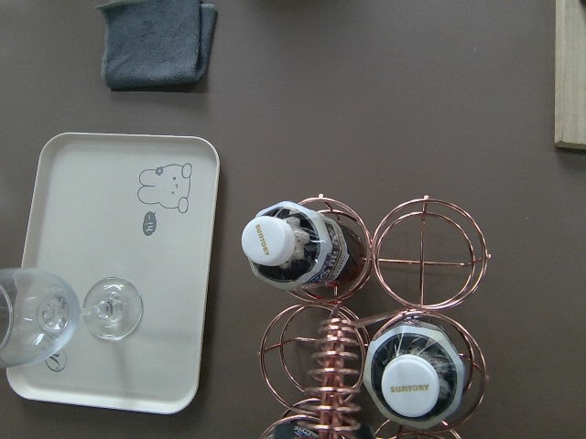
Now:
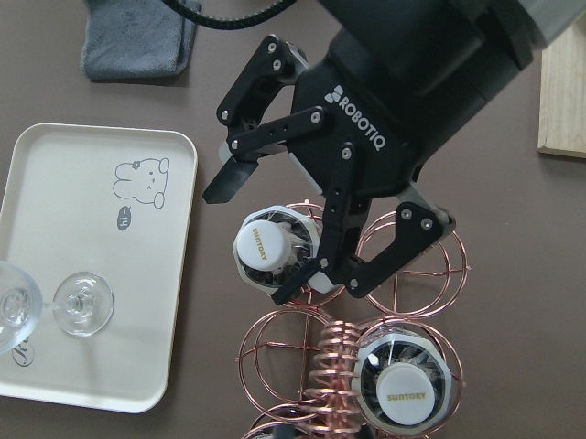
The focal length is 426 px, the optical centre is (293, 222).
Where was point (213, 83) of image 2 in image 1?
[232, 88]
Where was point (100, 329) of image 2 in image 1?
[130, 333]
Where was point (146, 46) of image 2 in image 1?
[164, 54]
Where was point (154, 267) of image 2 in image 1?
[181, 270]
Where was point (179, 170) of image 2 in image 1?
[201, 175]
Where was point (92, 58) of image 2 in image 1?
[113, 68]
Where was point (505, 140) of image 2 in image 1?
[522, 135]
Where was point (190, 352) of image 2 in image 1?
[220, 352]
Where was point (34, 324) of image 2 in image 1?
[73, 329]
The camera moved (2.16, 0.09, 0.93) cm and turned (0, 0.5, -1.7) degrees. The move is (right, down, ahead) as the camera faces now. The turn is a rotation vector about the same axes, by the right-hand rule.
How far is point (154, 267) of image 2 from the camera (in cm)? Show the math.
Match in image 1: (181, 270)
Lens distortion: small
Corrected for the turn = (181, 270) rotated by (0, -0.5, 1.7) degrees = (176, 267)
Disparity in x = 176 - 154 = 22 px
Pixels from centre = 176 - 293 = -117 px
Depth = (focal length × move right - pixels from centre × move ahead) / disparity = (426 × 2.16 - (-117) × 0.93) / 22 = (920.16 - (-108.81)) / 22 = 1028.97 / 22 = 46.8 cm
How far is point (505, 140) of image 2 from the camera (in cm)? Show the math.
Match in image 1: (522, 135)
Lens distortion: small
Corrected for the turn = (522, 135) rotated by (0, -0.5, 1.7) degrees = (520, 142)
Disparity in x = 520 - 505 = 15 px
Pixels from centre = 520 - 293 = 227 px
Depth = (focal length × move right - pixels from centre × move ahead) / disparity = (426 × 2.16 - 227 × 0.93) / 15 = (920.16 - 211.11) / 15 = 709.05 / 15 = 47.3 cm
